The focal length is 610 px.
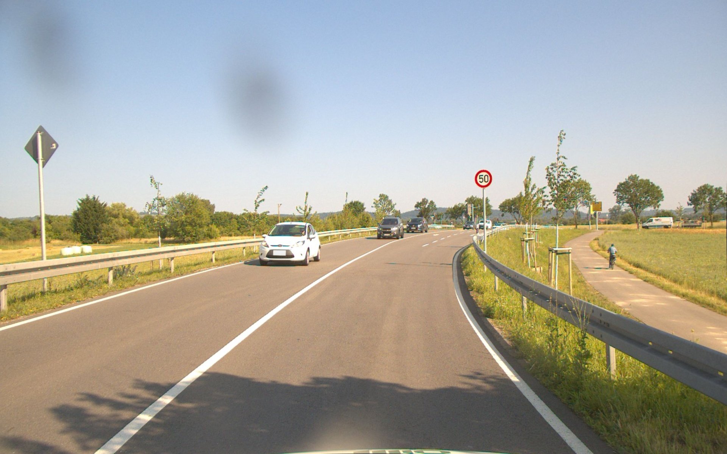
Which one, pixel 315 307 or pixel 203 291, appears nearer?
pixel 315 307

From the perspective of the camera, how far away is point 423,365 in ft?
21.8

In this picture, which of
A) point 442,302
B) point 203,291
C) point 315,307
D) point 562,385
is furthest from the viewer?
point 203,291

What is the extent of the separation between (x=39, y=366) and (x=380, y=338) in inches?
156

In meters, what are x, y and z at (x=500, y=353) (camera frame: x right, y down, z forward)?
(1.58, 1.50, 7.37)

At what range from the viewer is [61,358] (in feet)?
21.8

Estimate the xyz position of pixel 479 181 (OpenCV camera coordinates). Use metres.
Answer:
(3.68, -1.31, 20.36)

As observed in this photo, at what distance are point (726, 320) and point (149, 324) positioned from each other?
18073mm

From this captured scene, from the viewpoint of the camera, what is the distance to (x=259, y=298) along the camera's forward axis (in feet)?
39.7

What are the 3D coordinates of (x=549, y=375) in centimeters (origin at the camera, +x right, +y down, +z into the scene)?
(183, 148, 624)

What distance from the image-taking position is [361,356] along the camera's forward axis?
23.1 ft

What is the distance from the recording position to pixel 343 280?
52.0 ft

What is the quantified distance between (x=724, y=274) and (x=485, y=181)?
16908 millimetres

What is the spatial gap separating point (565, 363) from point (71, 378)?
4874 mm

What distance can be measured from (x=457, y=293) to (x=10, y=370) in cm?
904

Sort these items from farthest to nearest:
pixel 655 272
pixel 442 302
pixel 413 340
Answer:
1. pixel 655 272
2. pixel 442 302
3. pixel 413 340

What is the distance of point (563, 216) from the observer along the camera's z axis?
2002 cm

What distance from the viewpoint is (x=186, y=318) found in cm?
948

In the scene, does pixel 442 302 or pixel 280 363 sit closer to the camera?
pixel 280 363

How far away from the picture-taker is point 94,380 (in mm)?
5796

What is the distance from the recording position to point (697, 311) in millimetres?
21297

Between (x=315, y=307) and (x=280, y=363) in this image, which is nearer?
(x=280, y=363)

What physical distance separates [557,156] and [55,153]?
573 inches
